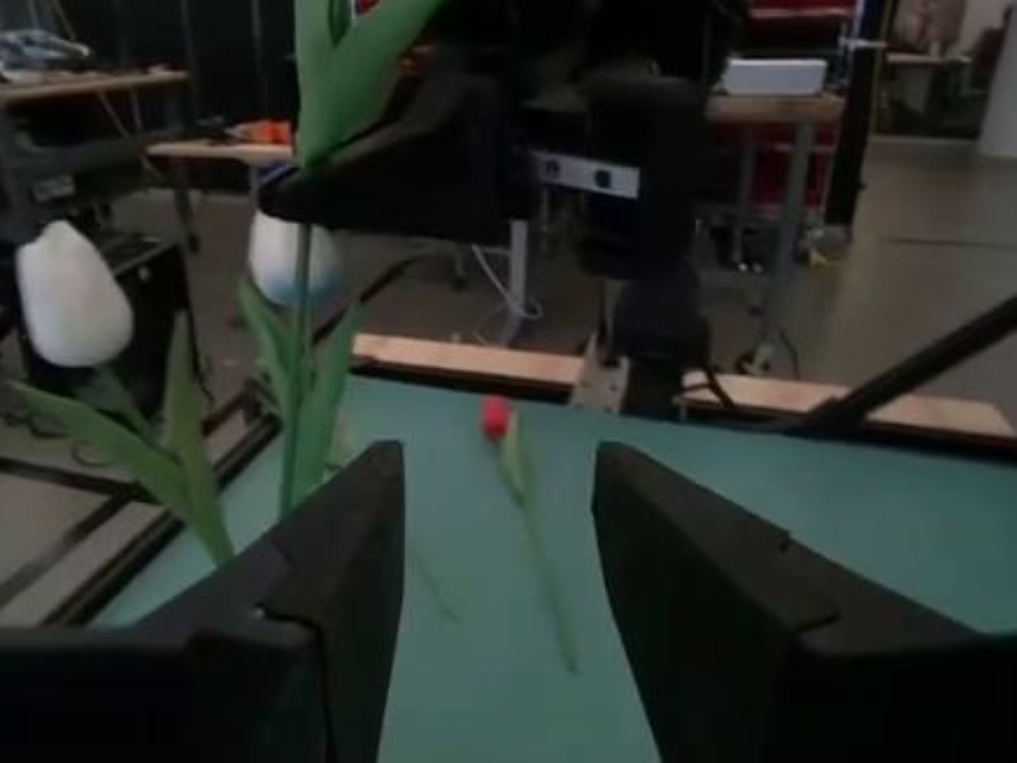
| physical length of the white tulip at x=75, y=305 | 0.048m. |
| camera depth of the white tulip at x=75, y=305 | 0.255m. |
